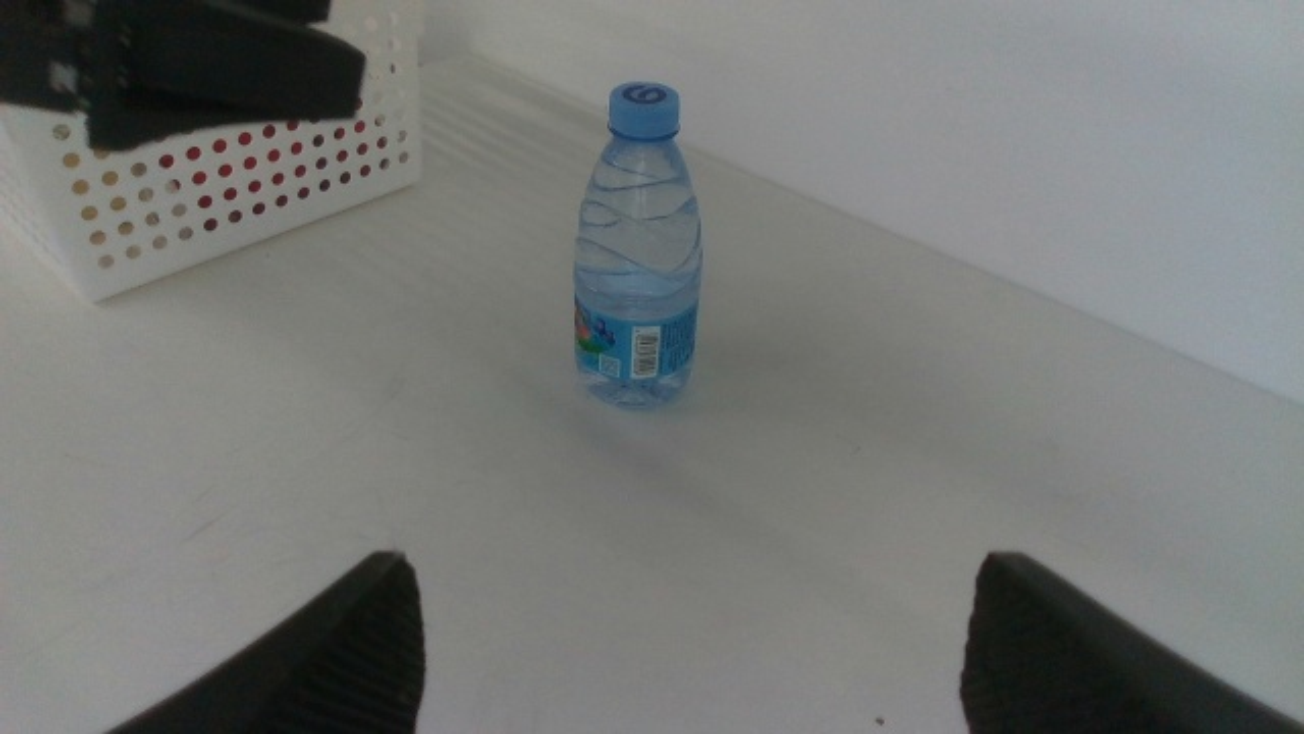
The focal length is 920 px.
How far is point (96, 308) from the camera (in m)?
0.535
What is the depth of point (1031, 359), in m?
0.540
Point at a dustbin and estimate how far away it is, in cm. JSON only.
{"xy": [225, 174], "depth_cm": 54.7}
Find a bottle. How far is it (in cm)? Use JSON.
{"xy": [640, 257], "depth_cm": 42.7}
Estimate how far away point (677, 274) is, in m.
0.439
